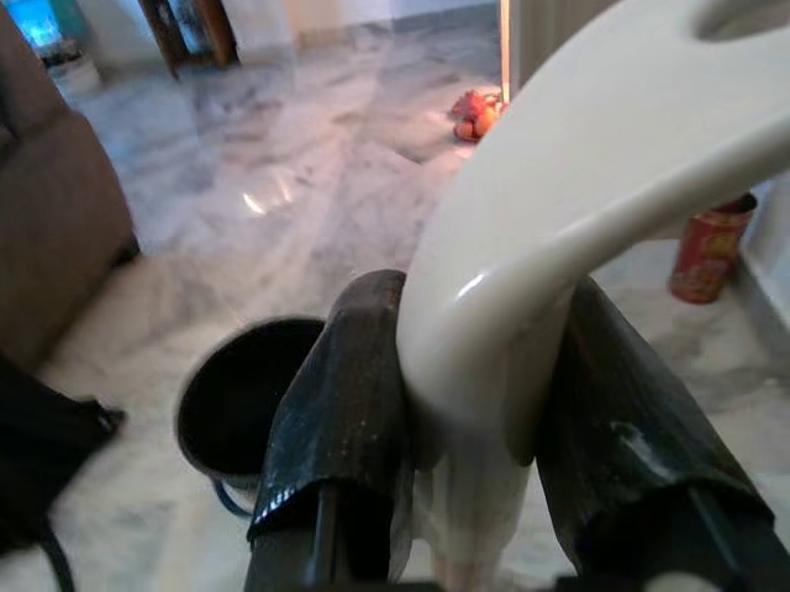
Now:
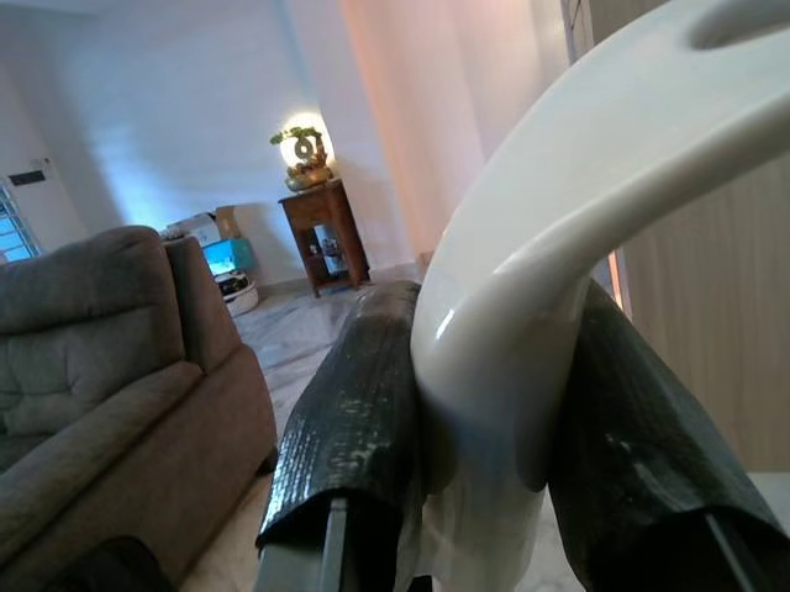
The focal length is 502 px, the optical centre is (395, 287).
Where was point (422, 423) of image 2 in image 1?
on the gripper
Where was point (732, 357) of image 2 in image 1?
hidden
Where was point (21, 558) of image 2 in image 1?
out of view
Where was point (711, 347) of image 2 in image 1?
hidden
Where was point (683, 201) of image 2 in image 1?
on the gripper
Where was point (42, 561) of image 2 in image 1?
out of view
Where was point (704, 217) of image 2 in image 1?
out of view
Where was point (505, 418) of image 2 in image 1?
on the gripper
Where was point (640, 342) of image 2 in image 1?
on the gripper
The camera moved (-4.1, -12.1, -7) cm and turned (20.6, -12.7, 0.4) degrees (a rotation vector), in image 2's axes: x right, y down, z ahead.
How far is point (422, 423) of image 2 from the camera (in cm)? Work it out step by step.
Match in image 1: it moves with the camera, so can't triangulate
Depth ~ 6.7 cm
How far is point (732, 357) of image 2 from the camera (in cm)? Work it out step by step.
Match in image 1: hidden, so can't triangulate
Depth ~ 100.7 cm
